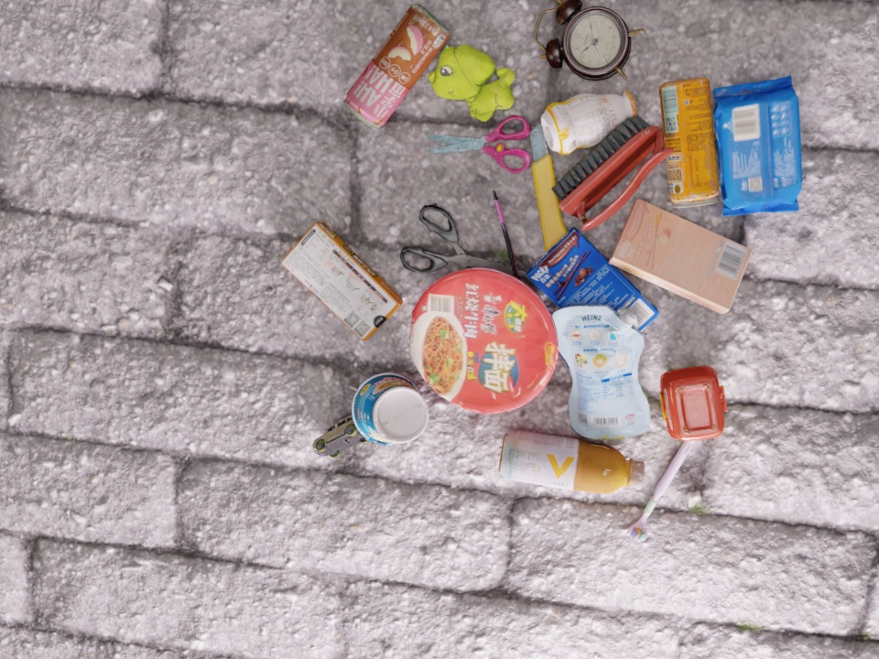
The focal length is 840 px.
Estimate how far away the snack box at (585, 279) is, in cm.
106.3
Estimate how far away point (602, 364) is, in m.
1.051
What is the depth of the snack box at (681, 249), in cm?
103.2
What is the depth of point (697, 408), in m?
1.019
